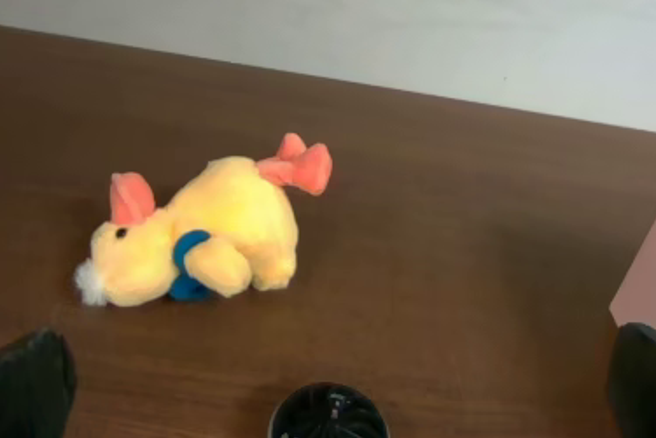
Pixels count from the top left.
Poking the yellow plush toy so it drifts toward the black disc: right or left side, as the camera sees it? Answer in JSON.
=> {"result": "left"}
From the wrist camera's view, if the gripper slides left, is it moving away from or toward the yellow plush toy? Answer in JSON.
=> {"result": "toward"}
